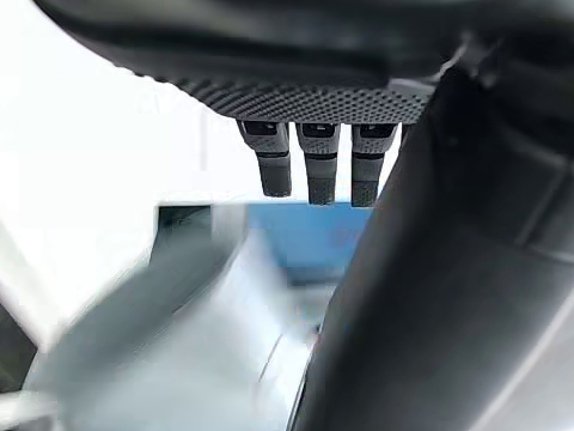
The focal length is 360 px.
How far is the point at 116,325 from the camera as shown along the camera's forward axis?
0.183 m

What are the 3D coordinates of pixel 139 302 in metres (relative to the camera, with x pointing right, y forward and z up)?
(-0.071, 0.188, -0.043)

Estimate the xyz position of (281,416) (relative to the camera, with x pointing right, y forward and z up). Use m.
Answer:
(-0.002, 0.165, -0.093)

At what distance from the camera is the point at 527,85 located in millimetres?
38

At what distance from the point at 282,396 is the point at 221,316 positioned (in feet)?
0.159

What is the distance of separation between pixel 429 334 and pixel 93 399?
166 millimetres

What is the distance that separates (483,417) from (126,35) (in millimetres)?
79

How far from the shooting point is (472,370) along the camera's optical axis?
50 mm

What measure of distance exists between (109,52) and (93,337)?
0.546 ft

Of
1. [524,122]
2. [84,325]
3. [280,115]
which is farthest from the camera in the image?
[84,325]

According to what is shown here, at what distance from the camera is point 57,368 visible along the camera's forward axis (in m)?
0.178

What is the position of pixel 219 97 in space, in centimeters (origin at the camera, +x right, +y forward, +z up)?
(-1.4, 7.9, 2.5)

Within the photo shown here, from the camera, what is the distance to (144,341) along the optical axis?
175 millimetres

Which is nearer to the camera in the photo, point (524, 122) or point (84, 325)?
point (524, 122)

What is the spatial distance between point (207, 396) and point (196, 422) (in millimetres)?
10

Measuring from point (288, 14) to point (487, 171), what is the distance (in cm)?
3.0

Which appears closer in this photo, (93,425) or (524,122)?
(524,122)

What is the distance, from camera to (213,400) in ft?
0.546

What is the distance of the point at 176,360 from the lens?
0.563ft

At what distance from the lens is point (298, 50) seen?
0.149 ft

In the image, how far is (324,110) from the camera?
78 mm

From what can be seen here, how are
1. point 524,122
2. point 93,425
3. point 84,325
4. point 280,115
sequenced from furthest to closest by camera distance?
point 84,325 → point 93,425 → point 280,115 → point 524,122

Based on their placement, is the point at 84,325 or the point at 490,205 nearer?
the point at 490,205
